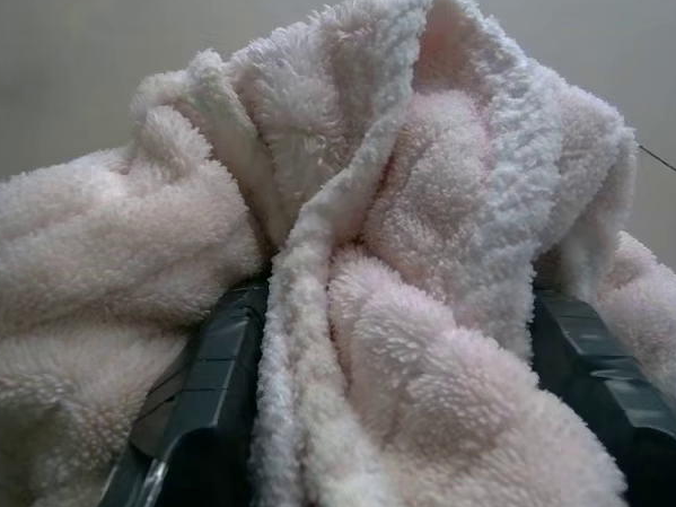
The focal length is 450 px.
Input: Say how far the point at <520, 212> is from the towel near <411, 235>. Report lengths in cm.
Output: 1.6 centimeters.
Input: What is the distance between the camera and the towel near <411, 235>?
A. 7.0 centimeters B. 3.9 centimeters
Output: A.
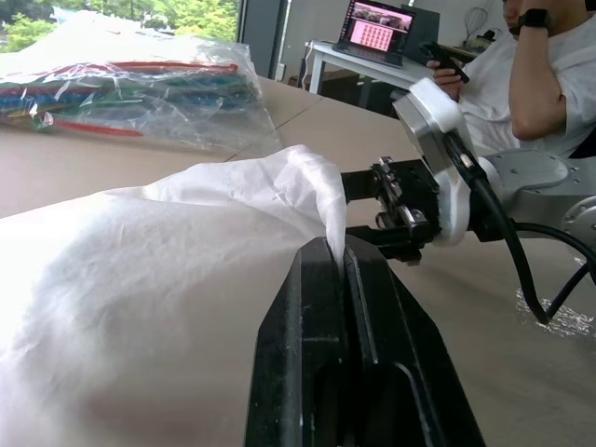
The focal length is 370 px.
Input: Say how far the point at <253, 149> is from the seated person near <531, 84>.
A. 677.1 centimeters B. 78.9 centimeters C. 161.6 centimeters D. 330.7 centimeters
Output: B.
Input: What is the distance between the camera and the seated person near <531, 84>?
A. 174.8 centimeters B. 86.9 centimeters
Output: B.
